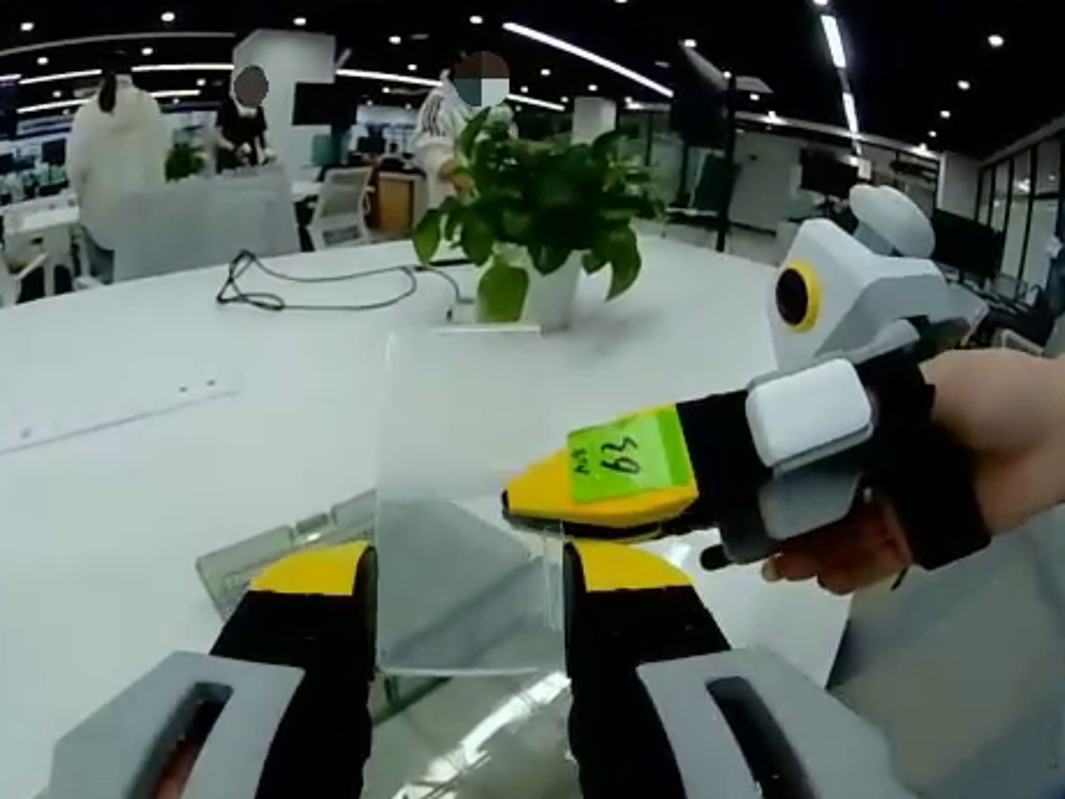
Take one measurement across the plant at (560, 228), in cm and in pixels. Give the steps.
Real size ≈ 25.9 cm
Edge pixels: (473, 186), (639, 267)
Apparent size = sqrt((639 - 473)^2 + (267 - 186)^2) = 185 px
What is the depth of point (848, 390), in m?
0.095
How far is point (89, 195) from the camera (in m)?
1.653
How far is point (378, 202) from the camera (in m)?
4.654
